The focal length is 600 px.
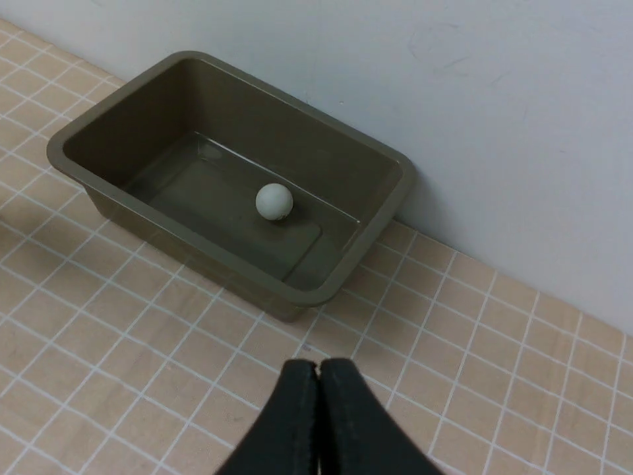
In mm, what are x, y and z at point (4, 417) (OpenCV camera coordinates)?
(-250, 144, 472)

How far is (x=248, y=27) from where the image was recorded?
2.029 ft

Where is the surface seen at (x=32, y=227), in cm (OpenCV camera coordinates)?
(-28.4, -1.0, 59.2)

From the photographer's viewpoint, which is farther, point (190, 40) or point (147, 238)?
point (190, 40)

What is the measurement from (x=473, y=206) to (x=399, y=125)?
0.12 metres

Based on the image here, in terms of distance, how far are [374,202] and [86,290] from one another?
304 millimetres

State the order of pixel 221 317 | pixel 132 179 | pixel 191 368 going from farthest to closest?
pixel 132 179, pixel 221 317, pixel 191 368

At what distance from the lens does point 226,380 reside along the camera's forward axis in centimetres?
52.6

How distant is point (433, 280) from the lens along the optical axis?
643mm

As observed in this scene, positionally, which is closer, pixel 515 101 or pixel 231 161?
pixel 515 101

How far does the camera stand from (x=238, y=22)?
62.0 cm

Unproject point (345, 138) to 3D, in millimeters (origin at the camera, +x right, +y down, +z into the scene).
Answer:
(30, -103, 628)

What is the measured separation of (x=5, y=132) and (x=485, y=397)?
1.906 feet

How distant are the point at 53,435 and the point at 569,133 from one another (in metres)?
0.50

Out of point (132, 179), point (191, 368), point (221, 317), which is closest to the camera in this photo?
point (191, 368)

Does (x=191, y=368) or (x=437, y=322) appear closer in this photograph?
(x=191, y=368)

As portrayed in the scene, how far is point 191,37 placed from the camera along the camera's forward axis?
0.66m

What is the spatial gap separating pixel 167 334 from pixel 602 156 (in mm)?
417

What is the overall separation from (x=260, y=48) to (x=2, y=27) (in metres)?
0.39

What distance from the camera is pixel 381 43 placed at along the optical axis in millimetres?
560

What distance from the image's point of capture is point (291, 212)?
0.66 metres

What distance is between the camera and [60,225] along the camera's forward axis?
23.58 inches

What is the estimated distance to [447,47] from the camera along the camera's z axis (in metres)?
0.53
